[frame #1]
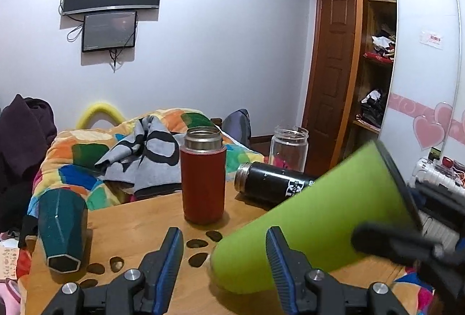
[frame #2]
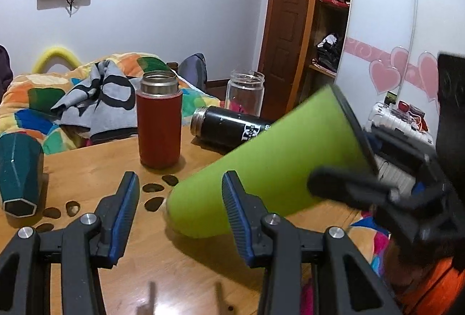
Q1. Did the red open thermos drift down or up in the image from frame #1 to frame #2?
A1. Up

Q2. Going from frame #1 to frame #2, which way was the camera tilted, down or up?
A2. Down

